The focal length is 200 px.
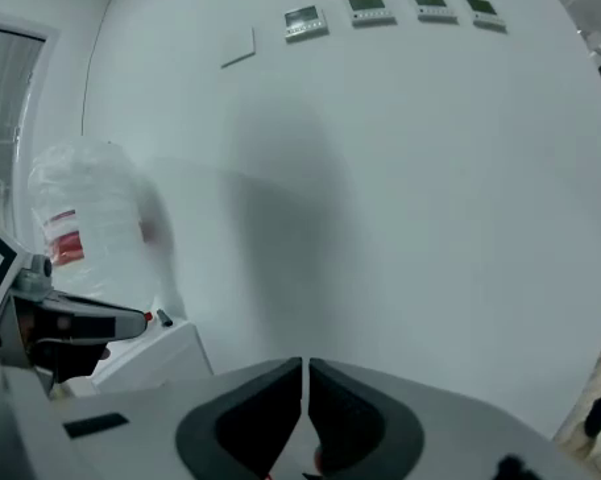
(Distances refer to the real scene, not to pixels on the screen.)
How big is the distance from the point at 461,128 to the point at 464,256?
0.224 metres

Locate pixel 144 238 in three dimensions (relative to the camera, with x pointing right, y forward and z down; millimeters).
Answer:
(-446, 489, -15)

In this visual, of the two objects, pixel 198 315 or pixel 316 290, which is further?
pixel 198 315

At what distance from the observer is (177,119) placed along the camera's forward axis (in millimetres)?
417

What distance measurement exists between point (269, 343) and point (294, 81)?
556 millimetres

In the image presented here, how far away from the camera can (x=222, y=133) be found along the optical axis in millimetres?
388

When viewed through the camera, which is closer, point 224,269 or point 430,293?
point 430,293

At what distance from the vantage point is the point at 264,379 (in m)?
0.077

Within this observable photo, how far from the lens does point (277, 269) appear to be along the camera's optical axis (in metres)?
0.391

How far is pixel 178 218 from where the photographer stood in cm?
44.7

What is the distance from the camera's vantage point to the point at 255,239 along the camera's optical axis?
396 millimetres

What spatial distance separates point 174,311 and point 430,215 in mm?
662

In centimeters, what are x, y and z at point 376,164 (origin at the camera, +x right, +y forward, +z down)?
(12.7, 31.8, -13.0)

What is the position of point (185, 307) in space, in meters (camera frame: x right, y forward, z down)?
(-0.320, 0.485, 0.181)

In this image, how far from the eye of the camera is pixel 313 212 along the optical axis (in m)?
0.357

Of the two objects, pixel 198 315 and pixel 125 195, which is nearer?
pixel 125 195

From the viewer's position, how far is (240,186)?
39.1 cm

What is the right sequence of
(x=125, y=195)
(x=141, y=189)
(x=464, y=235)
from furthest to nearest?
1. (x=141, y=189)
2. (x=125, y=195)
3. (x=464, y=235)

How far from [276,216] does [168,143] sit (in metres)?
0.356

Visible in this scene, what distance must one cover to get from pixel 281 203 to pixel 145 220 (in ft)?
1.343

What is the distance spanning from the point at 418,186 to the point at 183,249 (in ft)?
1.710

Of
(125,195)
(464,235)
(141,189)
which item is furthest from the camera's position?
(141,189)

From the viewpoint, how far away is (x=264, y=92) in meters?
0.354
